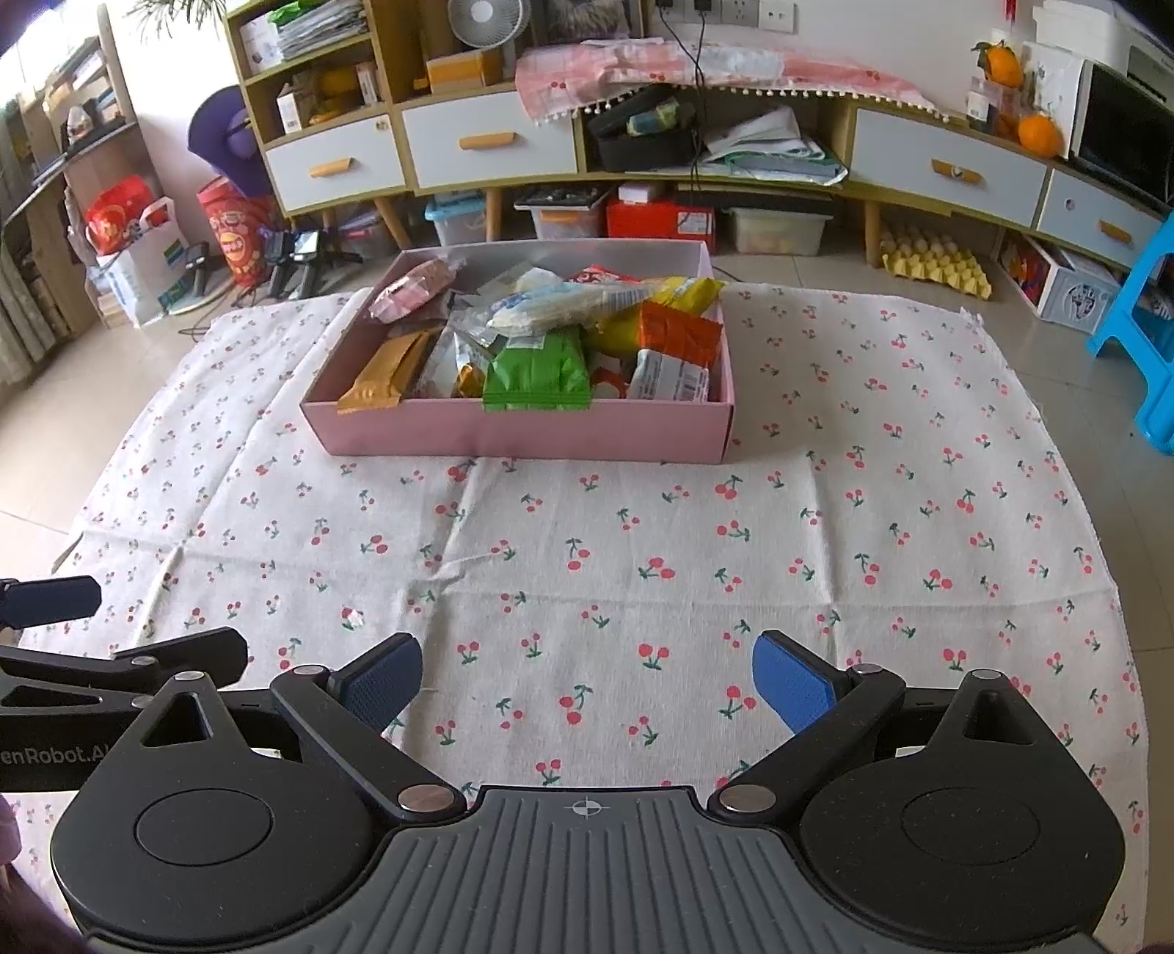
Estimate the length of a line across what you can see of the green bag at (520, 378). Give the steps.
True size ≈ 5.4 cm
Endpoints: (483, 385), (586, 366)
Size in the image = √((586 − 483)² + (385 − 366)²) = 105 px
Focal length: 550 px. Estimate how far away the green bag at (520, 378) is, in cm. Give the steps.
Depth = focal length × true size ÷ size in the image = 550 × 5.4 ÷ 105 = 28.3 cm
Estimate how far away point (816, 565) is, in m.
0.25
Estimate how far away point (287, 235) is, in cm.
110.4
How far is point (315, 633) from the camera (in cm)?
24.7
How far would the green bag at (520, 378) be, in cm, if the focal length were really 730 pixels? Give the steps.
Depth = focal length × true size ÷ size in the image = 730 × 5.4 ÷ 105 = 37.5 cm
